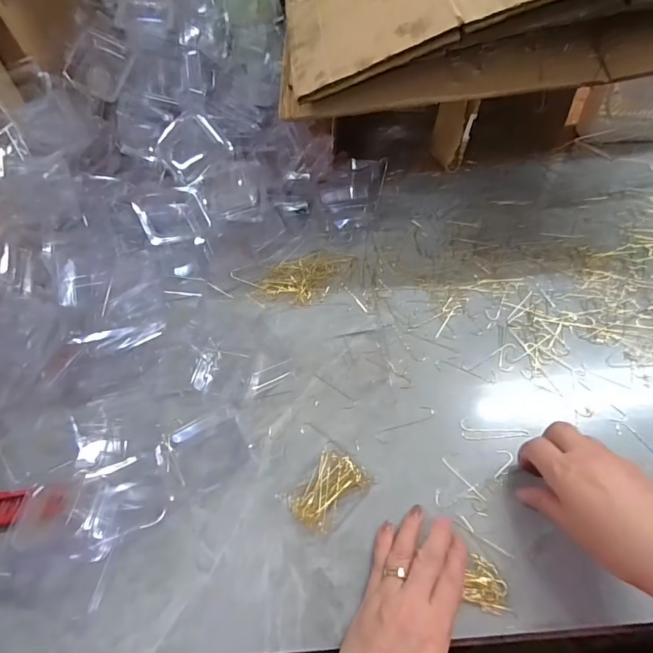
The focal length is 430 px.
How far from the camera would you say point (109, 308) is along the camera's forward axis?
0.487 metres

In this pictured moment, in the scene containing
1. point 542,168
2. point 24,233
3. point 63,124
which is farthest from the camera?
point 542,168

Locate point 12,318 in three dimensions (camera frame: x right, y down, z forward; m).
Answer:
(-0.344, -0.008, 0.468)

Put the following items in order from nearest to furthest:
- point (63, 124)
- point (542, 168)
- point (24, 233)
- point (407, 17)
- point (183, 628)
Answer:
1. point (183, 628)
2. point (407, 17)
3. point (24, 233)
4. point (63, 124)
5. point (542, 168)

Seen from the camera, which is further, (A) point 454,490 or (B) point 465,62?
(B) point 465,62

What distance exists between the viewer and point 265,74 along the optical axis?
67.8 centimetres

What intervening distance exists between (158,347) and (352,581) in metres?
0.318

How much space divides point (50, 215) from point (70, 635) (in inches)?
17.23

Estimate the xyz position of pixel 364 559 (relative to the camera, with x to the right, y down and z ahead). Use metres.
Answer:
(0.032, 0.194, 0.356)

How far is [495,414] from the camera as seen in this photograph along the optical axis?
0.423 meters

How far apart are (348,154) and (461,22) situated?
1.026 ft

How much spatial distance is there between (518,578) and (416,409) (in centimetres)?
16.3

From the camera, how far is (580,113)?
0.760 m

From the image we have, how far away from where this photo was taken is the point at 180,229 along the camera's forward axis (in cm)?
58.4

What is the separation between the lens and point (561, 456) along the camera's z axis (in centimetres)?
32.9

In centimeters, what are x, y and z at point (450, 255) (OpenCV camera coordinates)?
(16.5, -9.4, 56.7)

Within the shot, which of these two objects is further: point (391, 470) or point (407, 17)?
point (407, 17)

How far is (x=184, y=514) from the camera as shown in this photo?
0.395m

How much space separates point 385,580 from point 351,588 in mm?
37

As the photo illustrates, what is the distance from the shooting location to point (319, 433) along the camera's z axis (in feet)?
1.417

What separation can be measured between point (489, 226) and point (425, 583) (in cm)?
46.0

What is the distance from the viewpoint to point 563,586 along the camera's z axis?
0.333m
